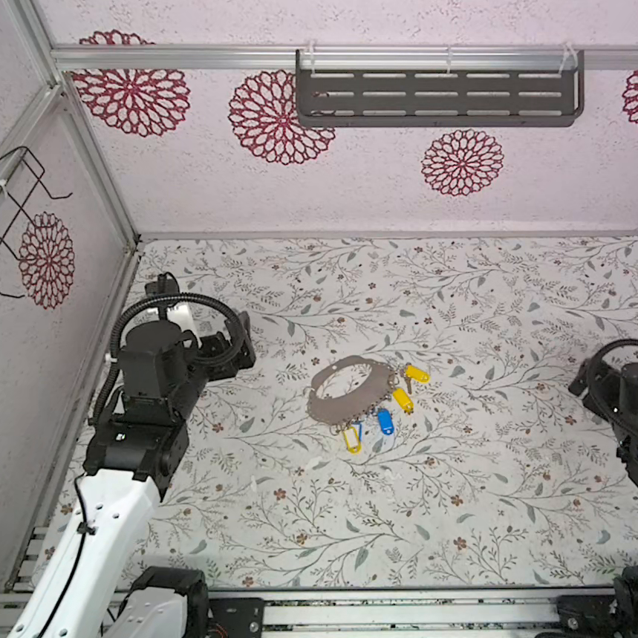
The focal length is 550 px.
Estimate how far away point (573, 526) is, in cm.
84.6
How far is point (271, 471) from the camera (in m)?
0.902
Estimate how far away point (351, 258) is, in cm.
120.2
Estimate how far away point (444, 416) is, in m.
0.964
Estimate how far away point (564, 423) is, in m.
0.954
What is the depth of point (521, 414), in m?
0.968
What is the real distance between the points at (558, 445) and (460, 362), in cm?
22.1
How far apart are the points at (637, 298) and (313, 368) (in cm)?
67.8
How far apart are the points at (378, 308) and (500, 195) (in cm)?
38.1
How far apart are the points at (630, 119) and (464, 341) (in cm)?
53.6
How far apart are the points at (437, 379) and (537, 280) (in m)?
0.330
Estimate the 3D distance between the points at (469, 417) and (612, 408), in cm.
27.2
